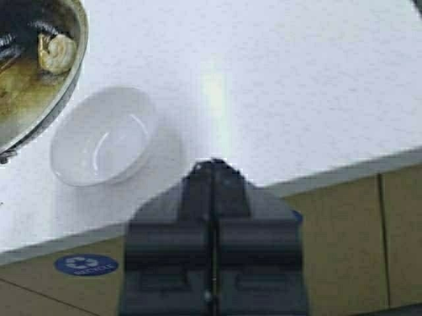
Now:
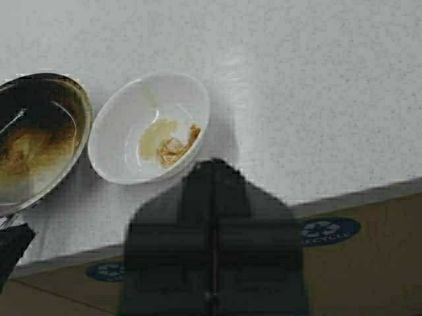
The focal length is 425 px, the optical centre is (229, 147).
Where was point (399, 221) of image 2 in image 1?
[334, 210]
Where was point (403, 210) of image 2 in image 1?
[335, 199]
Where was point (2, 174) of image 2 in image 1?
out of view
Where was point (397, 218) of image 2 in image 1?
[332, 208]
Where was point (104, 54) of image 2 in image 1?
hidden
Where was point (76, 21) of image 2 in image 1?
hidden
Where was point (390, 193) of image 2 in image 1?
[316, 181]
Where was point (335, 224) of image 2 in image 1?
hidden
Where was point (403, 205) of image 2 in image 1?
[334, 194]
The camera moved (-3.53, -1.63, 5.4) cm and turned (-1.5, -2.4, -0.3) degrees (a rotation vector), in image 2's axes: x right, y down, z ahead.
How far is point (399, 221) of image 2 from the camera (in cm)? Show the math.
In image 1: (334, 210)
Lens distortion: small
Corrected for the turn = (334, 210) rotated by (1.5, 2.4, 0.3) degrees = (352, 200)
Shift in x = 352 − 399 = -47 px
Pixels from centre = 352 − 229 = 123 px
Depth = (focal length × move right − pixels from centre × move ahead) / shift = (425 × (-3.53) − 123 × 5.4) / (-47) = (-1500.25 − 664.2) / (-47) = -2164.45 / (-47) = 46.1 cm
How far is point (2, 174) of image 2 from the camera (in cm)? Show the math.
In image 1: out of view, so can't triangulate
Depth by eye ≈ 50.0 cm
